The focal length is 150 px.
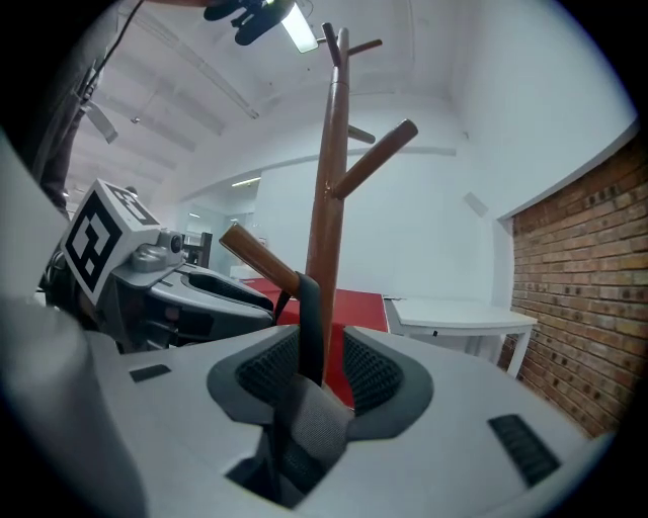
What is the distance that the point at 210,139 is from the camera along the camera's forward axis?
254.2 cm

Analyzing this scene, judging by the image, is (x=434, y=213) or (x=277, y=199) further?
(x=277, y=199)

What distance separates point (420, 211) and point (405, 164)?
0.47 m

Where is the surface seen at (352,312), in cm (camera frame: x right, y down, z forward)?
(14.1, 26.4, 66.7)

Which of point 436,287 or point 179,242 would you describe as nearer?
point 179,242

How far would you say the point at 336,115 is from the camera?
0.495ft

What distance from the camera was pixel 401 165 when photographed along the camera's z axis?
1.20 metres

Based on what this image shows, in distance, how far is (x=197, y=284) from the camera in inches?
5.04

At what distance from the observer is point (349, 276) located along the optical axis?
1291 millimetres

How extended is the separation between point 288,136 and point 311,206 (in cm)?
112.3

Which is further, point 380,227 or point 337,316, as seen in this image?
point 380,227

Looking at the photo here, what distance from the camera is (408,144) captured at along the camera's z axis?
3.812ft

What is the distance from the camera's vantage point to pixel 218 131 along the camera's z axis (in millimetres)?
2268

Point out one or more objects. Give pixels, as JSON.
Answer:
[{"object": "strap", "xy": [309, 325]}]

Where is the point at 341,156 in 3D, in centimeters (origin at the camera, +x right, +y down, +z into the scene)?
(2.2, -10.7, 15.0)

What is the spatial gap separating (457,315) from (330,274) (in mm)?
875

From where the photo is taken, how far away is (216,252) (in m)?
4.61

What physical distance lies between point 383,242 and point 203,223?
5.23 metres
